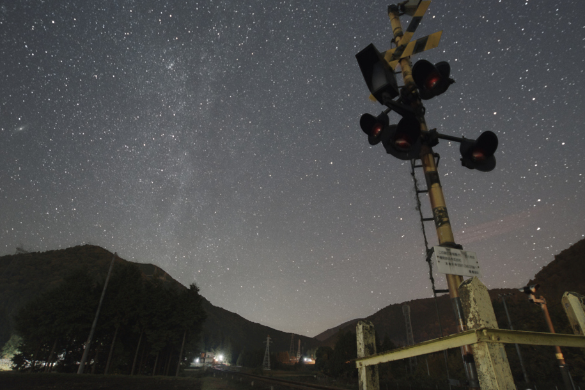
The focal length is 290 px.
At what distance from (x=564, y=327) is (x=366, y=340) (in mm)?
43320

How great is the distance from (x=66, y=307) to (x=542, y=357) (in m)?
56.4

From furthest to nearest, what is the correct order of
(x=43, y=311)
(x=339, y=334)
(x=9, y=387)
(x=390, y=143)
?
(x=339, y=334)
(x=43, y=311)
(x=9, y=387)
(x=390, y=143)

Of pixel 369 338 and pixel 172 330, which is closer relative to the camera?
pixel 369 338

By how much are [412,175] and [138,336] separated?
5259cm

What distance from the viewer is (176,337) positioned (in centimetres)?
4515

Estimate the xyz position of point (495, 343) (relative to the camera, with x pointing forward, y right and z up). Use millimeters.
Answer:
(2095, 1546, -1121)

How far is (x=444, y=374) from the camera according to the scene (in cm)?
3432

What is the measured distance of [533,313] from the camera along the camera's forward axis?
3817 cm

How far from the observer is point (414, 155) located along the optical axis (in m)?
4.48

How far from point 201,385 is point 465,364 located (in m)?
35.3

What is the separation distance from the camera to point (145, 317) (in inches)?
1679

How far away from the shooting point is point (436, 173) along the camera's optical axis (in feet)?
14.6

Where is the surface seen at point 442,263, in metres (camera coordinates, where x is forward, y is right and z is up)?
(3.63, 1.96, -0.88)

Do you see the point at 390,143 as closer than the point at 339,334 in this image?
Yes

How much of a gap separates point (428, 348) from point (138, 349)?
170ft

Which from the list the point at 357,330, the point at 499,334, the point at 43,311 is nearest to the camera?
the point at 499,334

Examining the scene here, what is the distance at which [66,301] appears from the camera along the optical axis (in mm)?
38040

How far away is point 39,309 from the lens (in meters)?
39.6

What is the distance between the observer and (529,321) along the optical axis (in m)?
37.0

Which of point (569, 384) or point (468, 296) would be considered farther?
point (569, 384)

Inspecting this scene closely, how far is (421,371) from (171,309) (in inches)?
1530

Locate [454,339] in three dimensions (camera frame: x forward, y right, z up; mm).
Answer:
(2370, 1393, -1232)
